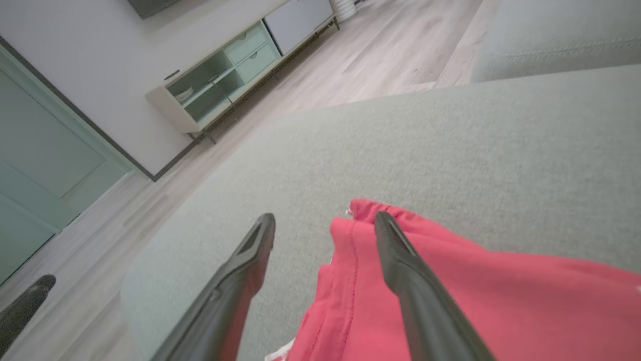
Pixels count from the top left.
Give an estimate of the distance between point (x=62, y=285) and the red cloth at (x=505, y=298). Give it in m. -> approx 2.29 meters
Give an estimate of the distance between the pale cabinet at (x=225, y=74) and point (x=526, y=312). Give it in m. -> approx 2.24 meters
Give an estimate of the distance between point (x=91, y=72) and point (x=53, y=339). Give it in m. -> approx 1.62 meters
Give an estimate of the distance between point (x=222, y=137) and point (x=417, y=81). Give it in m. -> approx 1.48 meters
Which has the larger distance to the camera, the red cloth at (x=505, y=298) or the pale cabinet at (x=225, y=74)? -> I think the pale cabinet.
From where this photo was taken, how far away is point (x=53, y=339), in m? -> About 1.13 meters.
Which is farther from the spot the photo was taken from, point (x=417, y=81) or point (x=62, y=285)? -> point (x=62, y=285)
